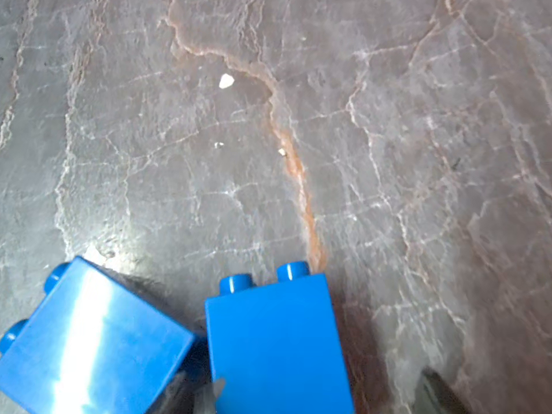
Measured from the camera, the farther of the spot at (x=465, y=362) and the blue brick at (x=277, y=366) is the spot at (x=465, y=362).
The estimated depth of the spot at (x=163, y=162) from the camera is 149 millimeters.
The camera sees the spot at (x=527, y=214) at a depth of 138 millimeters.
